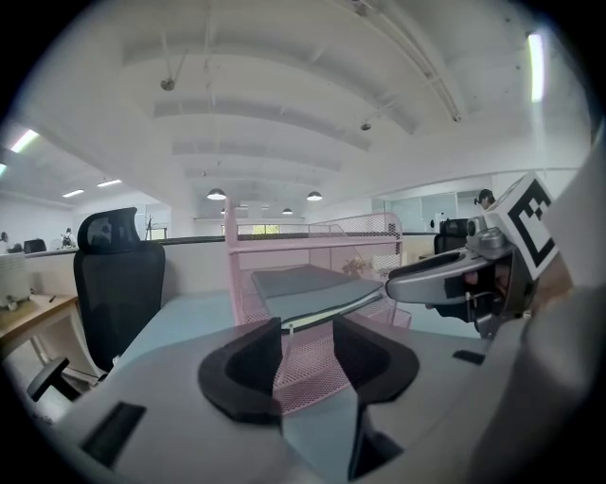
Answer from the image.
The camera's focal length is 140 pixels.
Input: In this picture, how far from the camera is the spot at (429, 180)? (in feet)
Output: 8.5
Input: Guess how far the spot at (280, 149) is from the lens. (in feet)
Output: 11.8
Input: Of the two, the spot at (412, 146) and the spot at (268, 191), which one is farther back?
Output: spot at (268, 191)
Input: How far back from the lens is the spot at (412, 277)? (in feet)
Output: 0.4
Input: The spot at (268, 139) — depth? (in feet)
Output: 10.4
